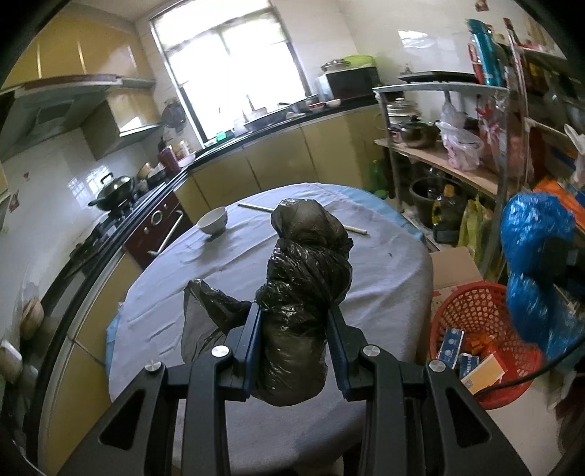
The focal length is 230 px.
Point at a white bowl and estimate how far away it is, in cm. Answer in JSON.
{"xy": [213, 220], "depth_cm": 72.4}
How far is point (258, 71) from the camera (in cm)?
155.8
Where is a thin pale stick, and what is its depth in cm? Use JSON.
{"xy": [357, 230], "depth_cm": 47.9}
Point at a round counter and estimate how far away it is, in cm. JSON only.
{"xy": [384, 264], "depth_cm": 38.0}
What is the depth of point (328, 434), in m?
0.206
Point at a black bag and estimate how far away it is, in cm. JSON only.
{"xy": [304, 289], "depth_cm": 11.3}
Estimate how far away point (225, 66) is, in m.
1.473
